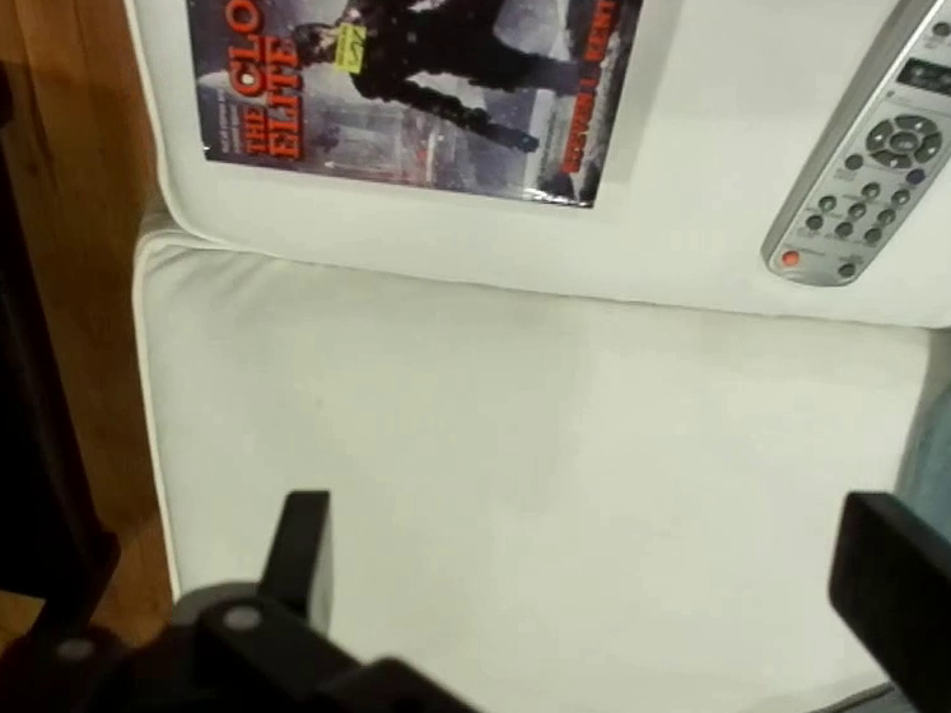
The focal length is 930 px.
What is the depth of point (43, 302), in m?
1.172
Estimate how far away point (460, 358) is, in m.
0.520
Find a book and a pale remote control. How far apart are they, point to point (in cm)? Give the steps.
Book: pixel (410, 75), depth ≈ 37.1 cm
Pale remote control: pixel (947, 46), depth ≈ 35.9 cm
Difference across the image ≈ 20.6 cm
Depth difference = 37.1 - 35.9 = 1.2 cm
Distance = √(difference across the image² + depth difference²) = √(20.6² + 1.2²) = 20.6 cm
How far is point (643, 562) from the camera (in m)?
0.611
